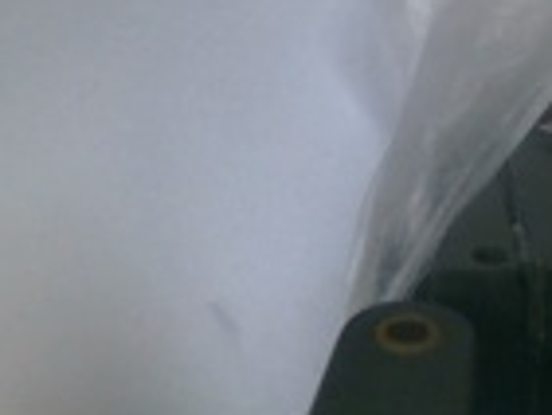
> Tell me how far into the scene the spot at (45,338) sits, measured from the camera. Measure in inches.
Approximately 5.1 in.
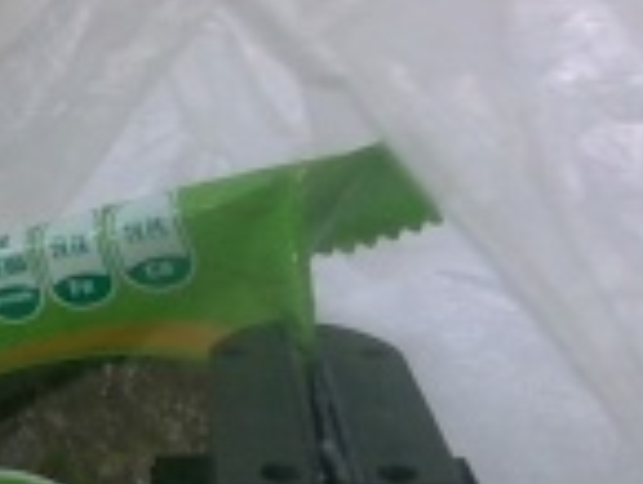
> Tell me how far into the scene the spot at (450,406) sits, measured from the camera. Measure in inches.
Approximately 8.2 in.
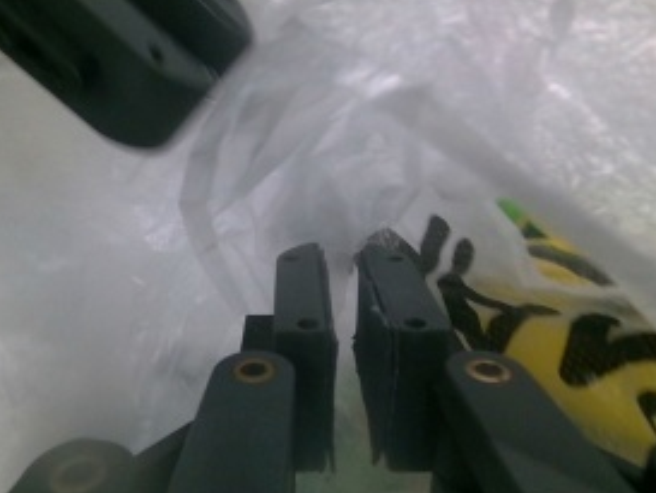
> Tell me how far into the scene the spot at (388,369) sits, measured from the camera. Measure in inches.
Approximately 3.0 in.
